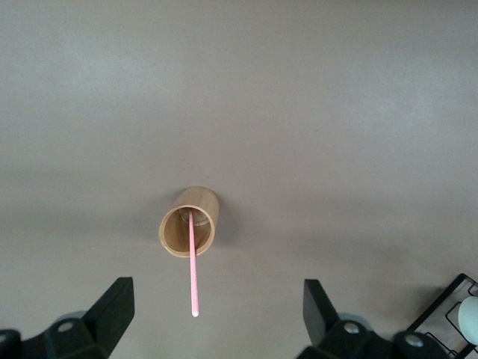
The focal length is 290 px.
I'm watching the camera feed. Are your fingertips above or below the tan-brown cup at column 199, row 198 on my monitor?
Below
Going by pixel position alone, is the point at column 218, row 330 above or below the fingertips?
Below
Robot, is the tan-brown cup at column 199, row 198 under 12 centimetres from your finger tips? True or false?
False
